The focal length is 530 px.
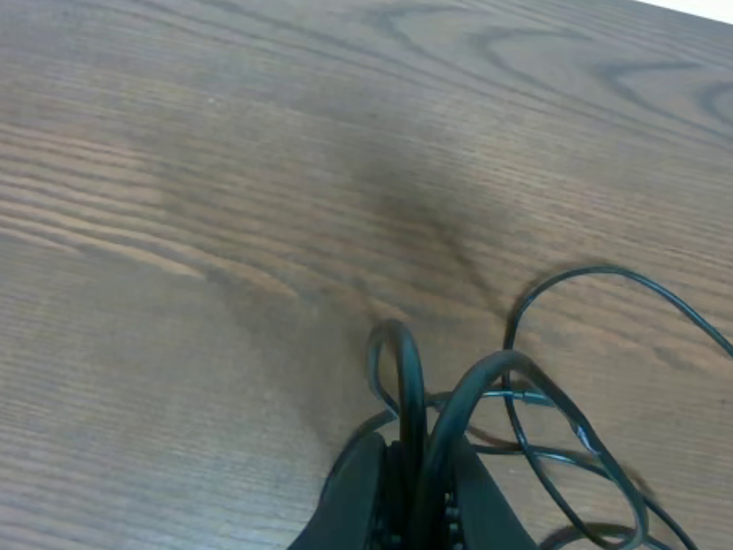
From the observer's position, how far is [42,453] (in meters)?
0.298

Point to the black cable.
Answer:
[602, 269]

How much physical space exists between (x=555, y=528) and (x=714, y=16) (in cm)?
48.2

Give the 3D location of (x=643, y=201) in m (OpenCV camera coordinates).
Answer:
(0.213, -0.057, 0.385)

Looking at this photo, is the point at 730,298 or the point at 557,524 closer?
the point at 557,524

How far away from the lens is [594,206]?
380 millimetres

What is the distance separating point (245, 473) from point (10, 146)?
0.268 metres

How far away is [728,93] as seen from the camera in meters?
0.436

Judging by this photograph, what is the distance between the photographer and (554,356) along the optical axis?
334mm

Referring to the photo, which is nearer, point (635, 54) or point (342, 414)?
point (342, 414)

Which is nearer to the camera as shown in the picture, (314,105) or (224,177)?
(224,177)

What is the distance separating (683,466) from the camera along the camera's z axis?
1.021ft

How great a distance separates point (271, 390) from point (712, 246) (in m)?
0.335

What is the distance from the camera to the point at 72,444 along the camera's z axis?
301 millimetres

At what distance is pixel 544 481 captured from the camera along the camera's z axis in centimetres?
30.3

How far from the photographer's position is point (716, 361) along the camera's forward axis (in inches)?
13.33

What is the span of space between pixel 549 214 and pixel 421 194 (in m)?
0.095

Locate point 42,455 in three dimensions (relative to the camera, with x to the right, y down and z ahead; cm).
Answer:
(-17.3, 9.7, 29.7)
